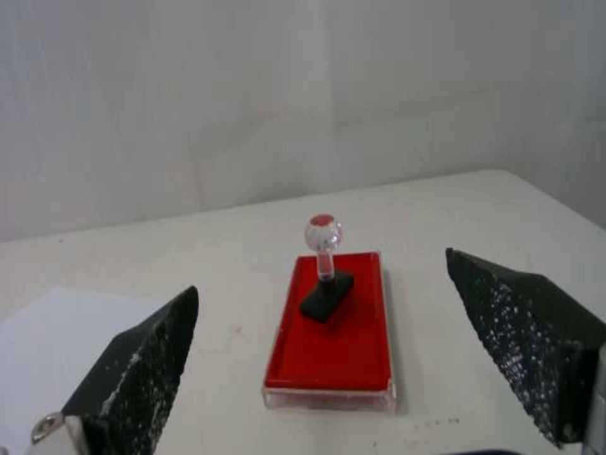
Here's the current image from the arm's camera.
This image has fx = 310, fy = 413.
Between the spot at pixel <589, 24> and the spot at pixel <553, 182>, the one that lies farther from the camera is the spot at pixel <553, 182>.
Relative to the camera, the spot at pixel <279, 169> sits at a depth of 50.1 cm.
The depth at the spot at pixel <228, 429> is 21.4 cm.
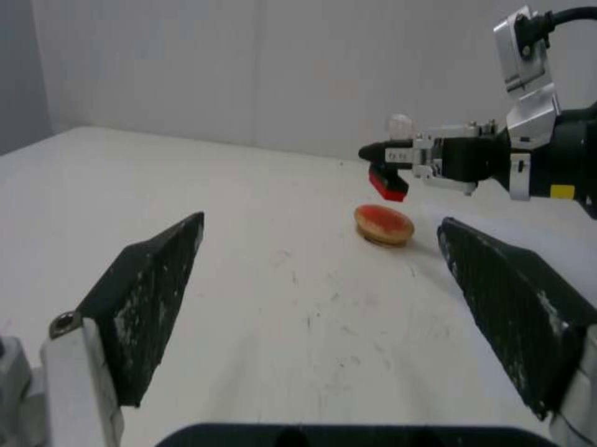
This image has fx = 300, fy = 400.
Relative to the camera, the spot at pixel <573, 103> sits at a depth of 55.4 cm.
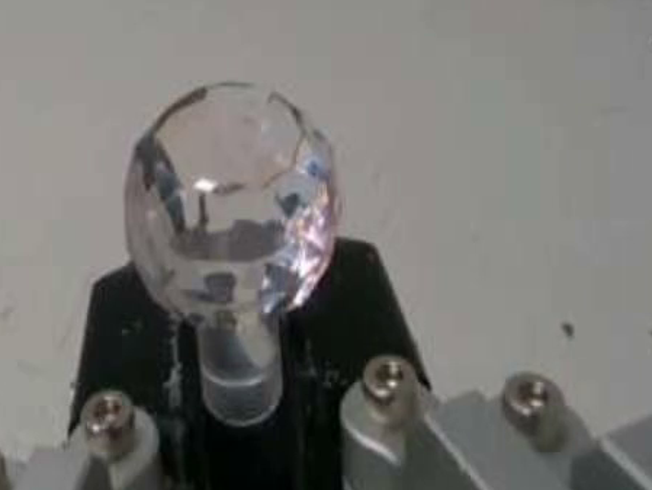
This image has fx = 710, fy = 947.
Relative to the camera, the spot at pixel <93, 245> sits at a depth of 24.1 cm.
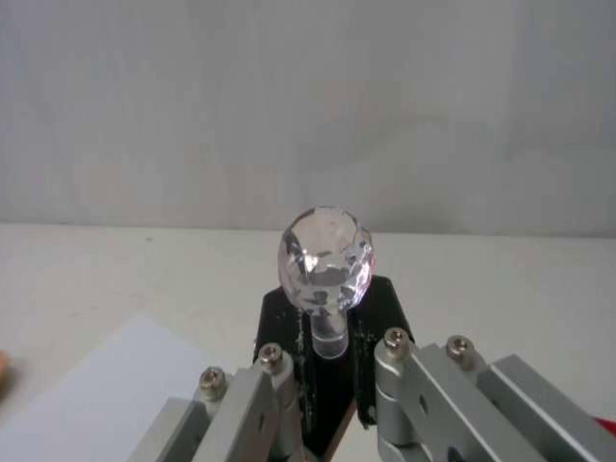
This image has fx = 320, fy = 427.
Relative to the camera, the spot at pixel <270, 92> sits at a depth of 38.8 cm.
